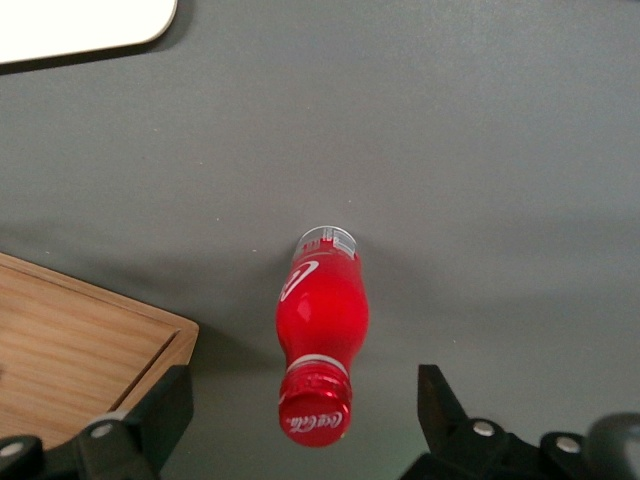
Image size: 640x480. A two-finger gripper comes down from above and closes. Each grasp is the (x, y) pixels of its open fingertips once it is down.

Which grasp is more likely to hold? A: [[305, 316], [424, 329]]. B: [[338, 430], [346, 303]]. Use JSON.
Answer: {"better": "B", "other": "slips"}

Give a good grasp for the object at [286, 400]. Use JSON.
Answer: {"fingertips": [[260, 368], [375, 371]]}

